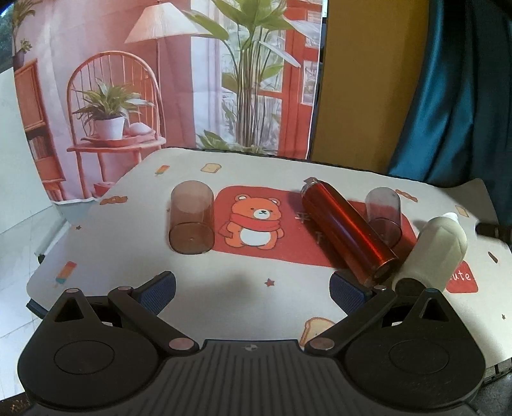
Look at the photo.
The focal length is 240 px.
Gust hitting the cream bottle at pixel [432, 256] on its centre-facing side: would it move right or left in the photo?
[a] right
[b] left
[a]
Camera's view: is rightward or leftward the way to push the red metallic bottle at pixel [347, 229] so it ends up touching the cream bottle at pixel [432, 256]?
[a] leftward
[b] rightward
[b]
If this photo were printed and then turned round through a full circle, which side would the red metallic bottle at pixel [347, 229] be on, right or left?
[a] left
[b] right
[b]
